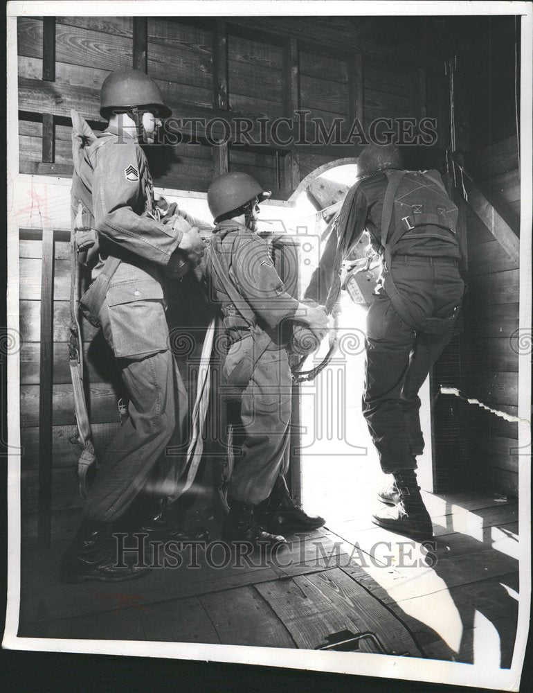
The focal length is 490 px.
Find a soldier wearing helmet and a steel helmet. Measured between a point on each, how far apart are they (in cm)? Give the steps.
Soldier wearing helmet: pixel (130, 315), depth ≈ 187.5 cm
Steel helmet: pixel (130, 93), depth ≈ 187.1 cm
Offset across the image ≈ 84.4 cm
Depth offset = 187.5 - 187.1 = 0.4 cm
Straight-line distance = √(offset across the image² + depth offset²) = √(84.4² + 0.4²) = 84.4 cm
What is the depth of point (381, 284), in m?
1.92
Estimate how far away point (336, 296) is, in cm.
194.8
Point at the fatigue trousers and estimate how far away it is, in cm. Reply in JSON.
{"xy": [140, 435], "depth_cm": 188.6}
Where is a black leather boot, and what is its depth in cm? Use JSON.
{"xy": [95, 557], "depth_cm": 187.1}
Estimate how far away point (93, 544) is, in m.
1.87
